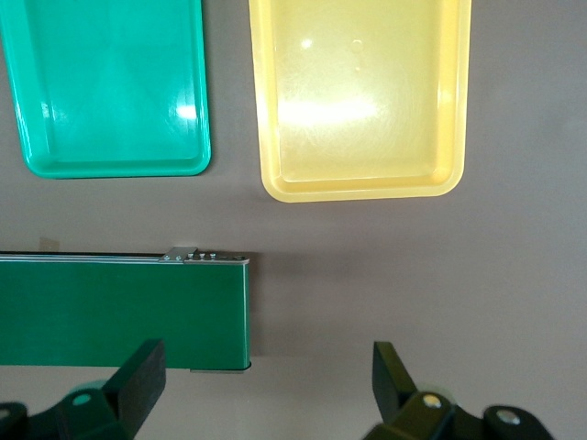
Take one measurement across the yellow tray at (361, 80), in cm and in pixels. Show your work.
Real size ≈ 26.5 cm
Edge pixels: (257, 100), (466, 100)
Size in the image = 466 - 257 = 209 px
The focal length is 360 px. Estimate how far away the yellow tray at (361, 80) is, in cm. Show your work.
Depth = focal length · real size / size in the image = 360 · 26.5 / 209 = 45.6 cm
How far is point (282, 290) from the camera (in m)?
0.525
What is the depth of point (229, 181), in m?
0.494
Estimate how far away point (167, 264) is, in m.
0.451
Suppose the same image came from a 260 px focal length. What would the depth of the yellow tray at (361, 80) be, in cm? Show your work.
Depth = focal length · real size / size in the image = 260 · 26.5 / 209 = 33.0 cm
